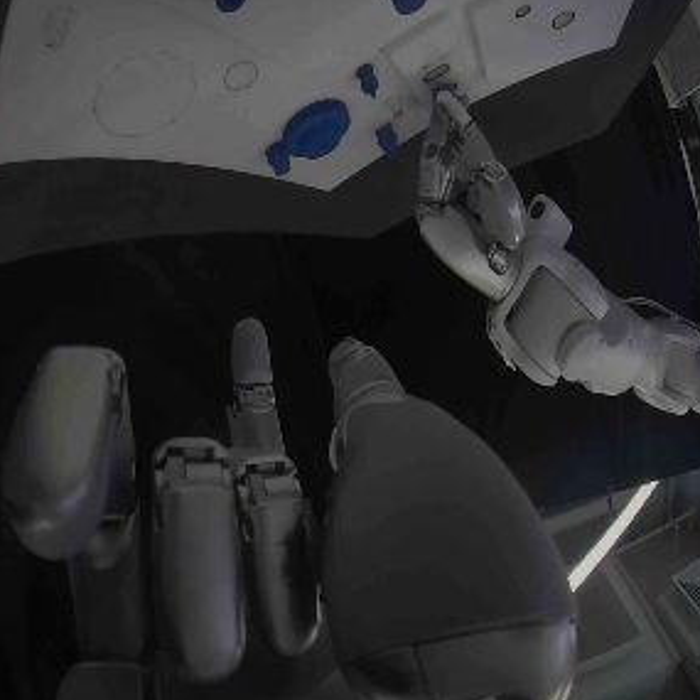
The surface at [490, 116] from the surface at [401, 84], distance? [m]
0.193
Can you tell if the surface at [401, 84] is closer to the camera than the surface at [512, 94]? Yes or no?
yes
Say the depth of the surface at [202, 119]. [m]
0.206
Estimate the real-world distance between the surface at [379, 99] and the surface at [202, 119]. [m]
0.161
what is distance of the surface at [379, 99] to the camera
[m]
0.283
